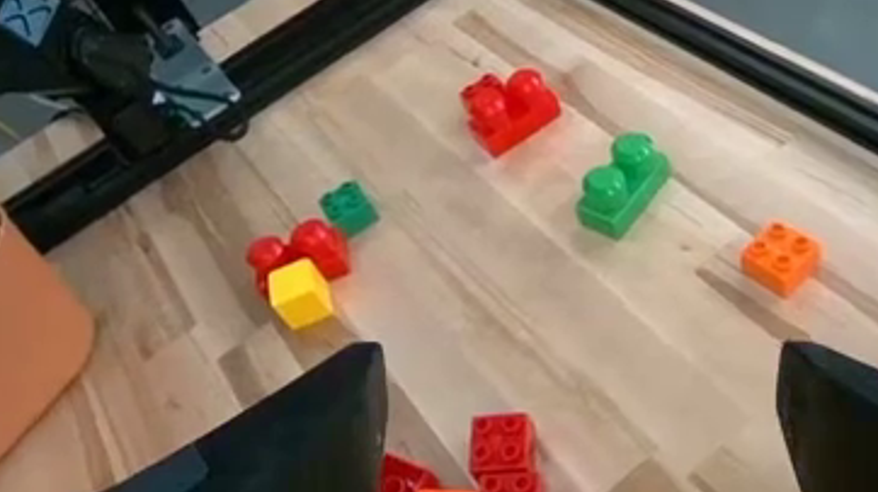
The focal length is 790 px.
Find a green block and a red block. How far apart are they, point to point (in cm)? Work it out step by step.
Green block: pixel (624, 185), depth ≈ 49.7 cm
Red block: pixel (515, 488), depth ≈ 40.1 cm
Gap across the image ≈ 17.5 cm
Depth gap = 49.7 − 40.1 = 9.6 cm
Total distance = √(gap across the image² + depth gap²) = √(17.5² + 9.6²) = 20.0 cm
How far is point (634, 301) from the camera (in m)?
0.476
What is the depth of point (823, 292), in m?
0.447
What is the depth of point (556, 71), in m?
0.628
